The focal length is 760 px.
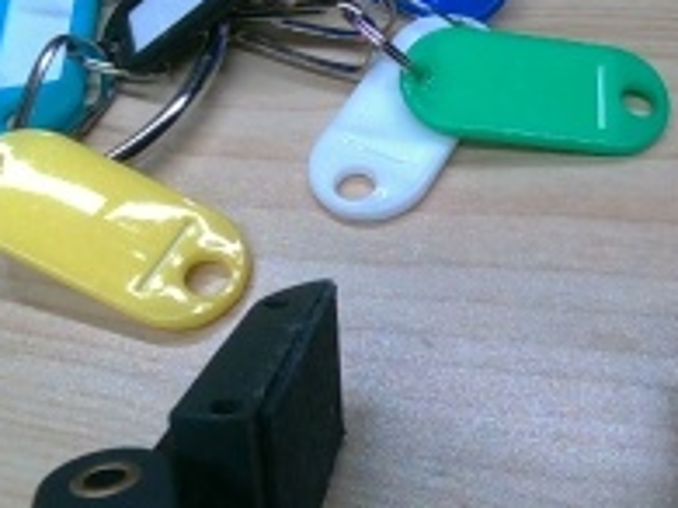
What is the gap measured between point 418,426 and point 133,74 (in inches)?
3.41

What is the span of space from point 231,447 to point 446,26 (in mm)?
100

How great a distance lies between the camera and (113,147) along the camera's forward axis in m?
0.146

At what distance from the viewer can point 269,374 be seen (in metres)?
0.074

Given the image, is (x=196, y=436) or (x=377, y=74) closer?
(x=196, y=436)

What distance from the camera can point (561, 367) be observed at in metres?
0.109

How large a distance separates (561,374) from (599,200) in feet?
0.110

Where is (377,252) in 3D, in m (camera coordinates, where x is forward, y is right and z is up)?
(0.125, 0.007, 0.000)

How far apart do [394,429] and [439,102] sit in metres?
0.056

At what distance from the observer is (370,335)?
11.7cm

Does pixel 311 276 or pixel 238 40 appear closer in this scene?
pixel 311 276

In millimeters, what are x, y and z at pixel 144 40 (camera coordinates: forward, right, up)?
(150, -35, 39)

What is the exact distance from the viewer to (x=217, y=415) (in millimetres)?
68

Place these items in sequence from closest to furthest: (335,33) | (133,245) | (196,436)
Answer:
(196,436) → (133,245) → (335,33)

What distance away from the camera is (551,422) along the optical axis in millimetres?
105

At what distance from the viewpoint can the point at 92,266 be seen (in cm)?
12.3

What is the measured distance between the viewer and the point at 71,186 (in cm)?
12.7

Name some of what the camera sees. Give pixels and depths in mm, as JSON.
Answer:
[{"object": "tags", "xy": [106, 227], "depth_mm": 124}]
